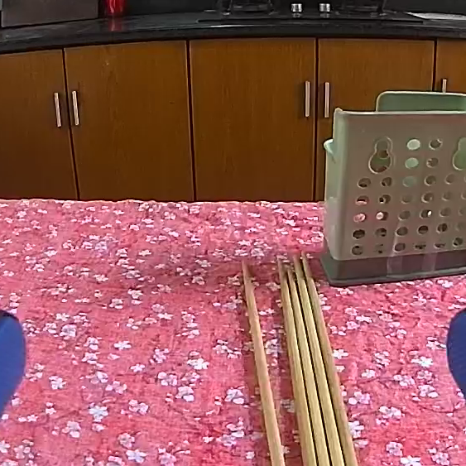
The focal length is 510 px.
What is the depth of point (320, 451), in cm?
23.8
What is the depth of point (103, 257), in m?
0.45
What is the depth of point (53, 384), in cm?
29.0
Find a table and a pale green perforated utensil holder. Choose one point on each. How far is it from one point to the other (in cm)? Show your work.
Table: at (93, 295), depth ≈ 39.1 cm
Pale green perforated utensil holder: at (411, 197), depth ≈ 37.9 cm
Difference across the image ≈ 26.4 cm
Depth difference = 39.1 − 37.9 = 1.2 cm
Total distance = √(difference across the image² + depth difference²) = √(26.4² + 1.2²) = 26.4 cm
